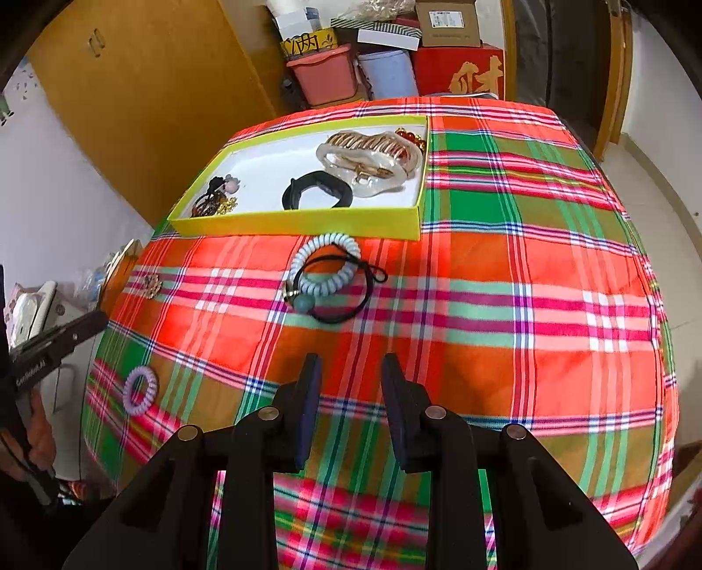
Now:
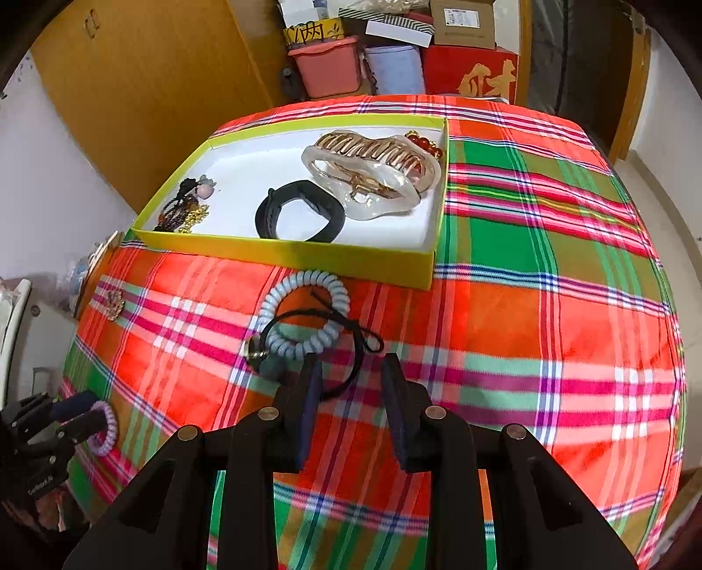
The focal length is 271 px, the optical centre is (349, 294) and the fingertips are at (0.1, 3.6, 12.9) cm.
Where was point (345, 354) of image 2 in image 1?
[359, 288]
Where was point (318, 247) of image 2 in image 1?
[334, 213]
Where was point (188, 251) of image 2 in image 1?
[221, 233]
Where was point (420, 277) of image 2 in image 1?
[411, 228]
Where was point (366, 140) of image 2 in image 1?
[364, 136]
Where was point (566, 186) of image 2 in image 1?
[533, 160]
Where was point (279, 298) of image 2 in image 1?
[306, 255]
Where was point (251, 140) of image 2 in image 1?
[267, 144]
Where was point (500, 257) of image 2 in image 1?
[474, 214]
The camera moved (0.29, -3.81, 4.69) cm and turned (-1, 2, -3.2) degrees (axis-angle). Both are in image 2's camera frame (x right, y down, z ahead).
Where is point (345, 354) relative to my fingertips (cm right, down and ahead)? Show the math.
Same point in image 1: (359, 288)
Lens distortion: small
Corrected for the turn = (359, 288) rotated by (1, -2, 3.2) degrees = (350, 284)
Disparity in y = 284 - 354 = -70 px
Pixels from centre = 284 - 294 = -10 px
Depth = (focal length × move down - pixels from centre × move ahead) / disparity = (271 × (-3.81) - (-10) × 4.69) / (-70) = (-1032.51 - (-46.9)) / (-70) = -985.61 / (-70) = 14.1 cm
Right of the camera = (x - centre x) × depth / focal length = (345 - 349) × 14.1 / 271 = -0.2 cm
Down from the camera = (y - centre y) × depth / focal length = (354 - 294) × 14.1 / 271 = 3.1 cm
From the fingertips = (right, down, depth) - fingertips = (-0.2, 3.1, 14.1) - (0.1, 3.6, 12.9) = (-0.3, -0.5, 1.2) cm
Between the fingers? maybe
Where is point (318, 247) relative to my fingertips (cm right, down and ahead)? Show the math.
Same point in image 1: (334, 213)
Lens distortion: too large to triangulate
Estimated depth ≈ 13.8 cm
Right of the camera = (x - centre x) × depth / focal length = (318 - 349) × 13.8 / 271 = -1.6 cm
Down from the camera = (y - centre y) × depth / focal length = (247 - 294) × 13.8 / 271 = -2.4 cm
From the fingertips = (right, down, depth) - fingertips = (-1.6, -2.4, 13.8) - (0.1, 3.6, 12.9) = (-1.7, -6.0, 0.9) cm
Between the fingers? no
